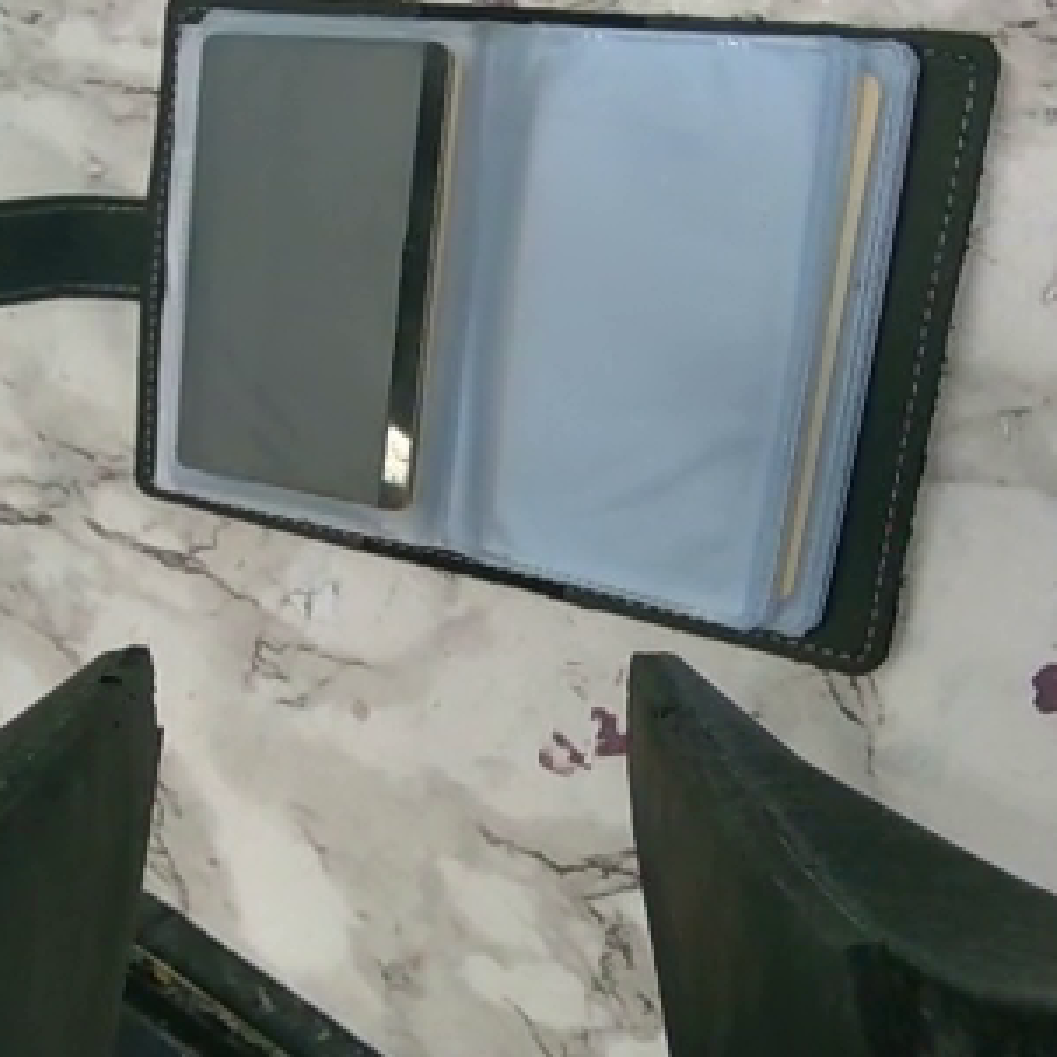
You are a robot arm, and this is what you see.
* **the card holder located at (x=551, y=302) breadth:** 10.1 centimeters
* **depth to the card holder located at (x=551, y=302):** 24.0 centimeters
